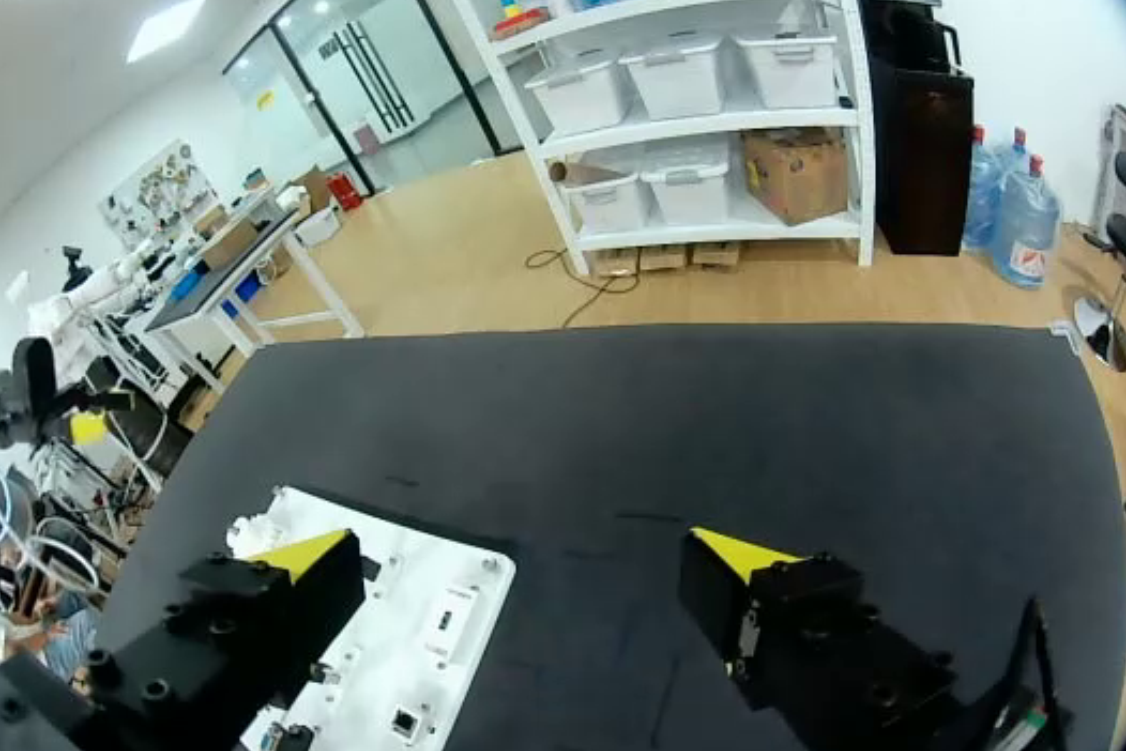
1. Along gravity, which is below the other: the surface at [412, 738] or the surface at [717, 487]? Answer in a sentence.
The surface at [717, 487] is lower.
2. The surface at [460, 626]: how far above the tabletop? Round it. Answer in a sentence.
Its height is 3 cm.
